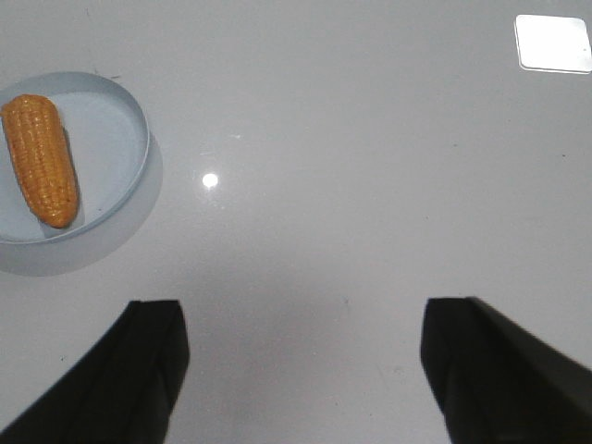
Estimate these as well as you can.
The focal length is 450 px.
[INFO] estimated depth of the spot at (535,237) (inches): 15
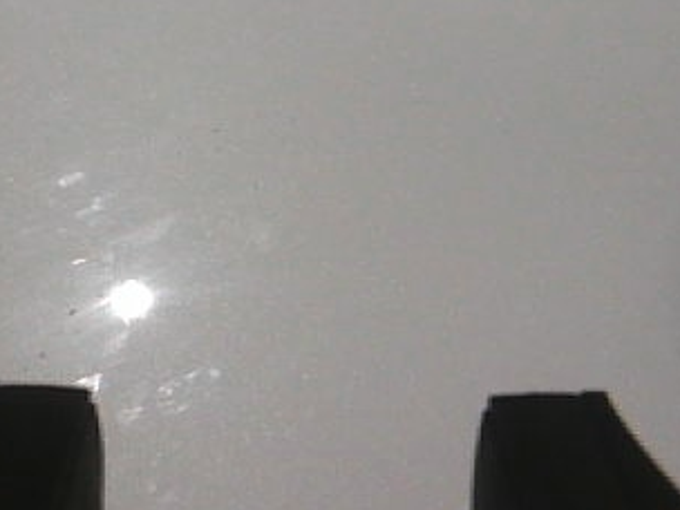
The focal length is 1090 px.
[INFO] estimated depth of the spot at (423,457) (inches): 14
